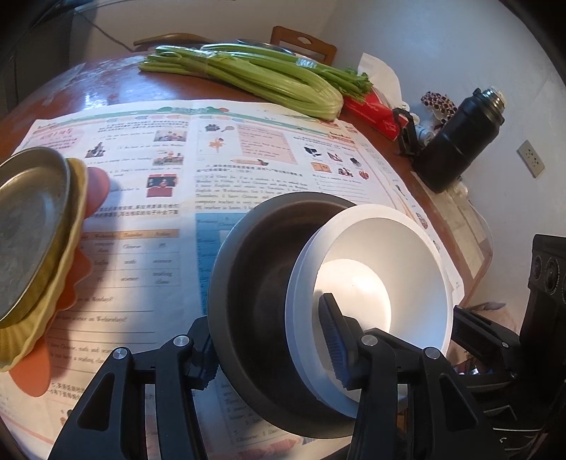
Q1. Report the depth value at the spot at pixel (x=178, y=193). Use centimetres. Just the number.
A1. 15.6

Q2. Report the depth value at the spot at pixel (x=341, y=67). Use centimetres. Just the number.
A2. 92.7

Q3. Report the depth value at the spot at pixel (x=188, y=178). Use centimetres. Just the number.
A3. 16.6

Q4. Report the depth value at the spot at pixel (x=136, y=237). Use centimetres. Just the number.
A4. 12.6

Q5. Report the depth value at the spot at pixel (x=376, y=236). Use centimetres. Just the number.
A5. 12.2

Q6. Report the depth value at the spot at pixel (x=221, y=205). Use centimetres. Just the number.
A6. 16.4

